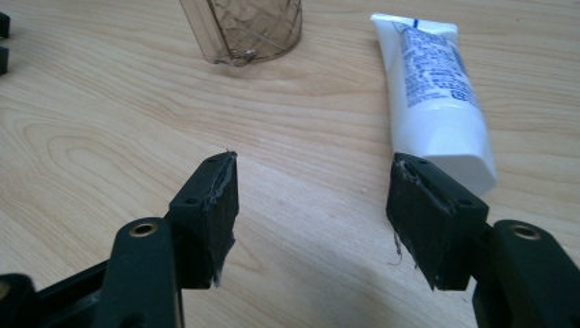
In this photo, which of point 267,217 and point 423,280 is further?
point 267,217

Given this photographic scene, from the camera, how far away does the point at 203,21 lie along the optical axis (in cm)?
17.1

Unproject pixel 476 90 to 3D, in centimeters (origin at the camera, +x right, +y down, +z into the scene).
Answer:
(11.6, -4.5, 18.3)

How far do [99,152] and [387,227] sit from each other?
0.572 ft

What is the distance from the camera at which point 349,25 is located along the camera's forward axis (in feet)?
0.806

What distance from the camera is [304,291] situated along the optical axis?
0.401 ft

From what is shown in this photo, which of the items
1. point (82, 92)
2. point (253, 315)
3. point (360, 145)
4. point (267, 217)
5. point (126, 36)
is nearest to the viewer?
point (253, 315)

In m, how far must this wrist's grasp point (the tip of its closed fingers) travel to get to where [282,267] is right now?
0.044

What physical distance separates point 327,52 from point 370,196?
0.419 ft

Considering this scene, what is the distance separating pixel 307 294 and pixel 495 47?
0.213 metres

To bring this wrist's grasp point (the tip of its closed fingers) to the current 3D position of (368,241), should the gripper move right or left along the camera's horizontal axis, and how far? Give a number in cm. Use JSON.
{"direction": "right", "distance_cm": 2.6}

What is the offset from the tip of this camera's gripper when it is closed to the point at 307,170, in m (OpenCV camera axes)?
(0.001, -0.003, 0.047)

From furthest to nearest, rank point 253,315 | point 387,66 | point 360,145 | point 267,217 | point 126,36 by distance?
point 126,36 > point 387,66 > point 360,145 > point 267,217 > point 253,315

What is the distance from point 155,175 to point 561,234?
19.8 centimetres

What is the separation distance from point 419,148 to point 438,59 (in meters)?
0.059

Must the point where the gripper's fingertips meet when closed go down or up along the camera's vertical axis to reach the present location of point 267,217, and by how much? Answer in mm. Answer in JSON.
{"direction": "down", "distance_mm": 20}

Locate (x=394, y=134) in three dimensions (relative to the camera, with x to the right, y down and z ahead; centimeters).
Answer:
(4.9, -1.4, 13.8)

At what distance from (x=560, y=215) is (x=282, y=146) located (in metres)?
0.134

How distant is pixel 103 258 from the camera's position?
14.0cm

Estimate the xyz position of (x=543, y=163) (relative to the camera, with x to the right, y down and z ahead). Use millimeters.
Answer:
(127, 0, 147)

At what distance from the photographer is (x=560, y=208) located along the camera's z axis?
13.2 cm

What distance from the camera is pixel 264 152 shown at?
0.170 meters

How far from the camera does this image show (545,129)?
16.0cm

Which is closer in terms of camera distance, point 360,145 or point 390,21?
point 360,145

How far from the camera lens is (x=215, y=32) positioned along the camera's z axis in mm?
176

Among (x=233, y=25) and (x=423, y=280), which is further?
(x=233, y=25)

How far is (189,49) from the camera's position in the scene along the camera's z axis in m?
0.247
